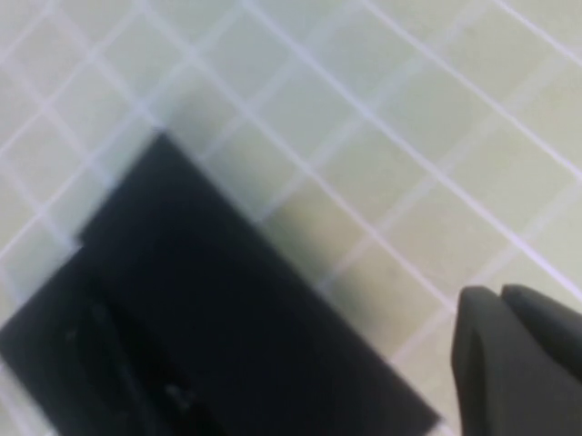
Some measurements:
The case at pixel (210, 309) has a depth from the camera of 23.5 centimetres.
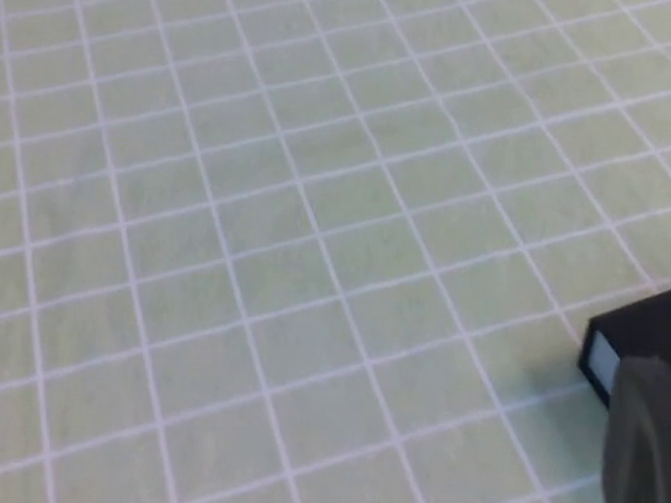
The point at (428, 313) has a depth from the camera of 42.1 centimetres.
